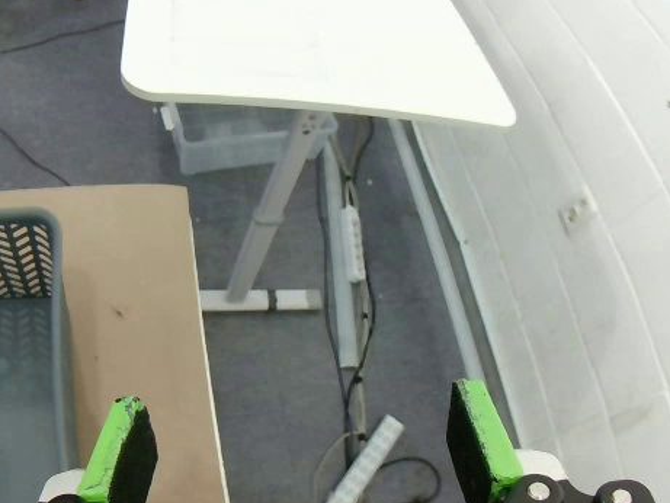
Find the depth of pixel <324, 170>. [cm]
182.4 cm
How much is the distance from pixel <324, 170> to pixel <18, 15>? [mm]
1428 mm
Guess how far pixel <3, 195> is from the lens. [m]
0.464 m
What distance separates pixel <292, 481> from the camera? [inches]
50.4 in
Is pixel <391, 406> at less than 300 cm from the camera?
yep
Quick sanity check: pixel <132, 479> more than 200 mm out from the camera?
nope
